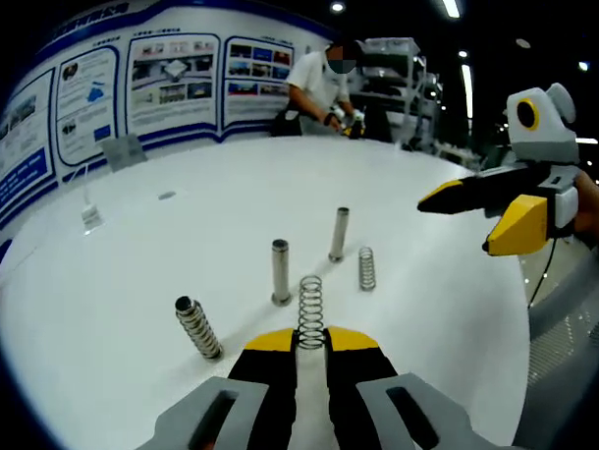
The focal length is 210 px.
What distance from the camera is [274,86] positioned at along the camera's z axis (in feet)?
7.01

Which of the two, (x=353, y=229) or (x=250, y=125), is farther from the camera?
(x=250, y=125)

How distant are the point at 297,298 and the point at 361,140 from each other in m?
1.59

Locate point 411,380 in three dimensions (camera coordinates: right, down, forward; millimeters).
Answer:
(39, 54, 49)

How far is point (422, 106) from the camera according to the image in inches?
97.87

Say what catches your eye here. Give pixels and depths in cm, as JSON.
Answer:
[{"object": "tabletop", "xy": [134, 256], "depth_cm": 19.6}]

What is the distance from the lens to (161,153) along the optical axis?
163.1cm

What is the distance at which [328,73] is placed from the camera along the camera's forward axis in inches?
46.41

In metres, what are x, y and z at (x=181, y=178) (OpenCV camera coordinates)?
(-0.301, -0.120, 0.460)

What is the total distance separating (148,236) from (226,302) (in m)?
0.17

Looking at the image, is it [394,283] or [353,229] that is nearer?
[394,283]

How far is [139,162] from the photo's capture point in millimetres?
1056

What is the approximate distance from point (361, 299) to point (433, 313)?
2.91 inches

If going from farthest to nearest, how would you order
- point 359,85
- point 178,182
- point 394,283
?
1. point 359,85
2. point 178,182
3. point 394,283

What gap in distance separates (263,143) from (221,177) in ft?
1.77

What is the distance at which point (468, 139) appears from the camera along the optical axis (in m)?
3.01

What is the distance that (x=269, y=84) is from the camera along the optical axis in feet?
6.82

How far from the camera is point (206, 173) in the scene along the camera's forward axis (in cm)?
48.6
